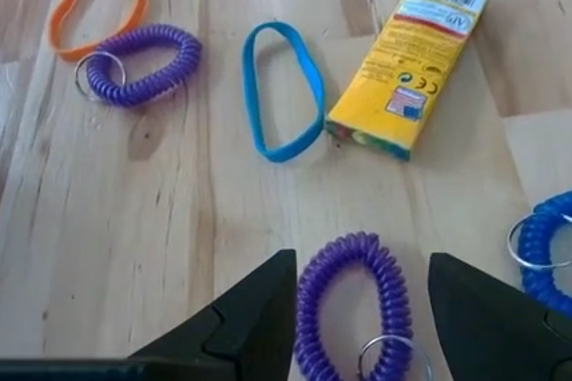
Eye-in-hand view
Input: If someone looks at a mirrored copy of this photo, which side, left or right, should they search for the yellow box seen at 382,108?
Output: left
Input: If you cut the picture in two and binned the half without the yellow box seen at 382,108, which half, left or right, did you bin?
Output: left
